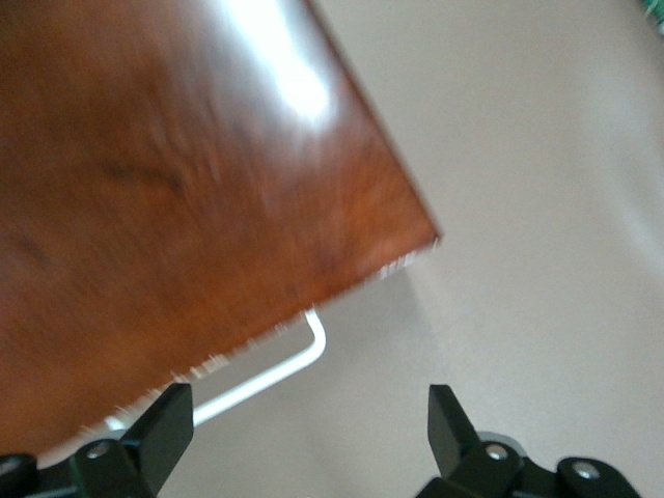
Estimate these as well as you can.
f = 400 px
**Question:** Would you say the spot at pixel [438, 405] or the spot at pixel [461, 237] is farther from the camera? Answer in a sentence.
**Answer:** The spot at pixel [461, 237] is further.

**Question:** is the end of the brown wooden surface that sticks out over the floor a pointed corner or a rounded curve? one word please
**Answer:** corner

**Question:** Report the depth value at the spot at pixel [630, 183]. Tell me briefly.
**Answer:** Around 42.8 centimetres.

**Question:** How far is the spot at pixel [266, 58] from me, looking through this camera? Answer in a sentence.
**Answer:** I'd say 21.9 centimetres.

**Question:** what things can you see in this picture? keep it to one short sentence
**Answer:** a shiny brown wood-look panel, a bent white bar, two black gripper fingers, a pale floor and a bit of something green in the top corner.

**Question:** Which of the two, the spot at pixel [75, 286] or the handle at [264, 375], is further from the camera? Answer in a sentence.
**Answer:** The handle at [264, 375] is the farther one.

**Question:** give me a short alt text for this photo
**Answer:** gripper near a glossy wooden panel

